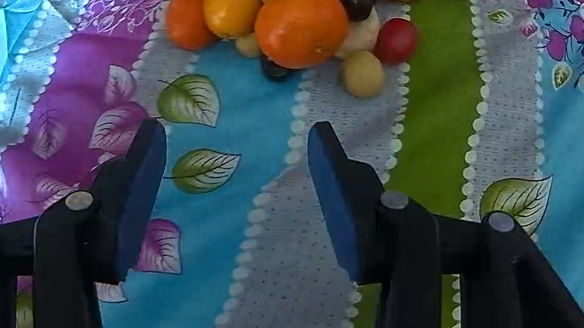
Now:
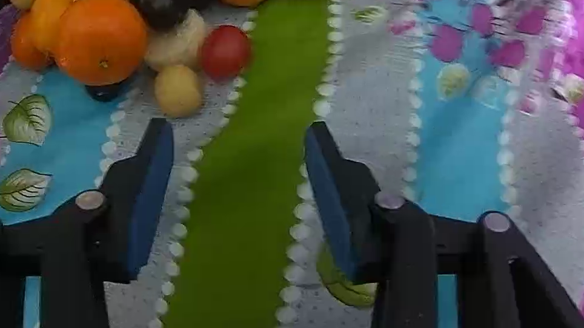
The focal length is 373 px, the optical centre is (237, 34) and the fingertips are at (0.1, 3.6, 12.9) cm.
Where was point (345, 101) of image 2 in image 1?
[497, 86]
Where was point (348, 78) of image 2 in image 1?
[499, 69]
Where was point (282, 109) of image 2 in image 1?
[448, 91]
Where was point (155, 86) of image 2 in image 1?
[345, 69]
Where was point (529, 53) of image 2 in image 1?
out of view
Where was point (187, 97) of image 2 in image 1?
[378, 80]
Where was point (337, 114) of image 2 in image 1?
[492, 96]
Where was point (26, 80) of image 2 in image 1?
[178, 59]
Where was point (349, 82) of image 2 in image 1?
[500, 71]
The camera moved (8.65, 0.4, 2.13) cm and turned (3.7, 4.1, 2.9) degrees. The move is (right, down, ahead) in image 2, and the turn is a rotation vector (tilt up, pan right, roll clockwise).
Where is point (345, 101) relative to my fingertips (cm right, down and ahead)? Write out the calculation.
Match in image 1: (497, 86)
Lens distortion: too large to triangulate
Estimated depth ~ 15.7 cm
Right of the camera ~ 4.8 cm
Down from the camera ~ 2.9 cm
Offset = (right, down, depth) - fingertips = (4.8, 2.9, 15.7) - (0.1, 3.6, 12.9) = (4.7, -0.7, 2.8) cm
If I closed now, would that point be between the fingertips? no
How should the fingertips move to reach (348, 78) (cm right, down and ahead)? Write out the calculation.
Match in image 1: (499, 69)
Lens distortion: too large to triangulate
Estimated depth ~ 16.3 cm
Right of the camera ~ 5.0 cm
Down from the camera ~ 2.0 cm
Offset = (right, down, depth) - fingertips = (5.0, 2.0, 16.3) - (0.1, 3.6, 12.9) = (4.9, -1.6, 3.4) cm
If I closed now, would that point be between the fingertips? no
